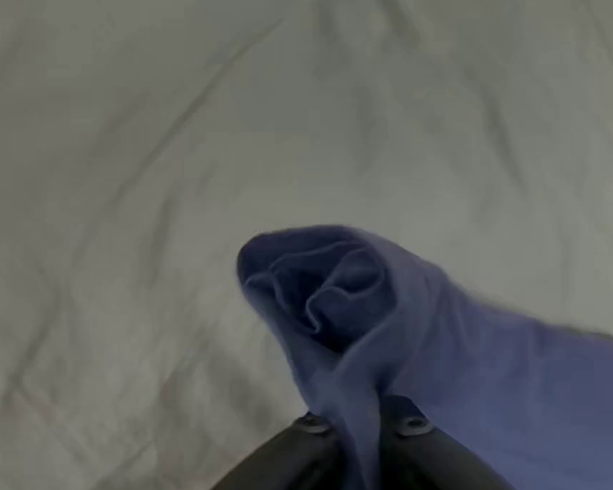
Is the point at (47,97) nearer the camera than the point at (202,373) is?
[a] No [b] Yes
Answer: a
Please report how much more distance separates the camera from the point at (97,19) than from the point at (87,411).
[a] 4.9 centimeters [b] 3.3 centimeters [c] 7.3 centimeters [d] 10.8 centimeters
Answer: c
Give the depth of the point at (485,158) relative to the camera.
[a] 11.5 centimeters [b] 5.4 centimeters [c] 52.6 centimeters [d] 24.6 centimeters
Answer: d
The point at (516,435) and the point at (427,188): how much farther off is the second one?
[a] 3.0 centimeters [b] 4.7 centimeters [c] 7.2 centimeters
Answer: b
